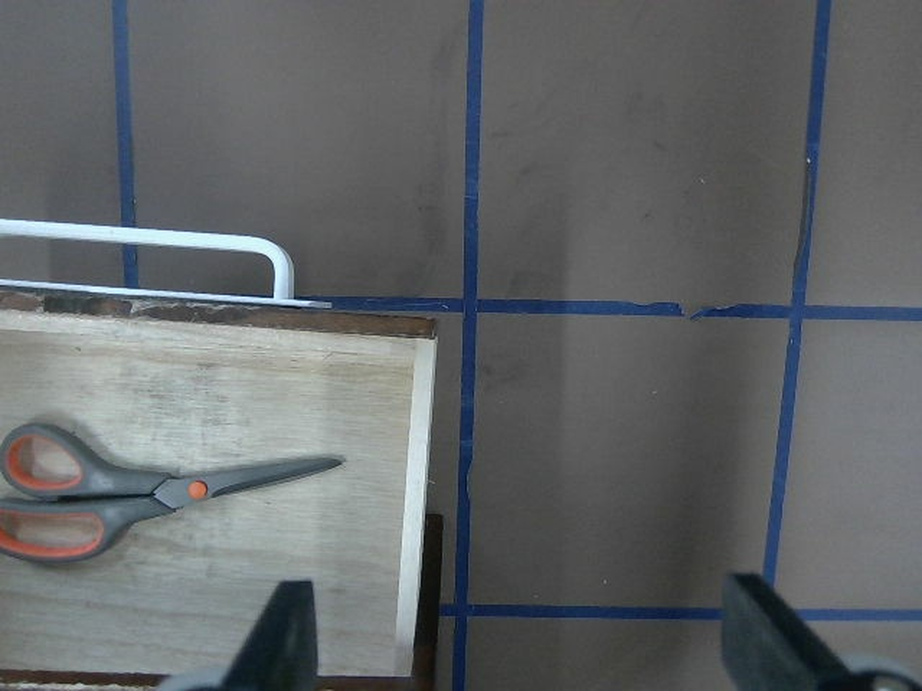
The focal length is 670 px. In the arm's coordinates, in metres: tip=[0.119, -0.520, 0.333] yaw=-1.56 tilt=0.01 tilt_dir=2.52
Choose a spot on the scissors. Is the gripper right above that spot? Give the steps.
Scissors: pixel (94, 500)
Spot straight below the gripper: (484, 378)
Gap right in the image: about -0.216 m
Gap up in the image: about -0.043 m
Image right, in the arm's axes = (cos(yaw), sin(yaw)) = (cos(-1.56), sin(-1.56)) = (0.011, -1.000)
Image up, in the arm's axes = (-sin(yaw), cos(yaw)) = (1.000, 0.011)
Move = gap right * image right + gap up * image up = -0.216 * (0.011, -1.000) + (-0.043) * (1.000, 0.011) = (-0.045, 0.216) m
Target = tip + move = (0.119, -0.520) + (-0.045, 0.216) = (0.074, -0.304) m
Distance to move = sqrt((-0.045)^2 + 0.216^2) = 0.221 m
Lined up (within 0.02 m)? 0.221 >= 0.02, so no
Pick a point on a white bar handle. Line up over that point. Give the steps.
White bar handle: pixel (26, 229)
Spot straight below the gripper: (484, 378)
Gap right in the image: about -0.232 m
Gap up in the image: about 0.103 m
Image right, in the arm's axes = (cos(yaw), sin(yaw)) = (cos(-1.56), sin(-1.56)) = (0.011, -1.000)
Image up, in the arm's axes = (-sin(yaw), cos(yaw)) = (1.000, 0.011)
Move = gap right * image right + gap up * image up = -0.232 * (0.011, -1.000) + 0.103 * (1.000, 0.011) = (0.100, 0.233) m
Target = tip + move = (0.119, -0.520) + (0.100, 0.233) = (0.219, -0.287) m
Distance to move = sqrt(0.100^2 + 0.233^2) = 0.254 m
Already lined up (within 0.02 m)? 0.254 >= 0.02, so no
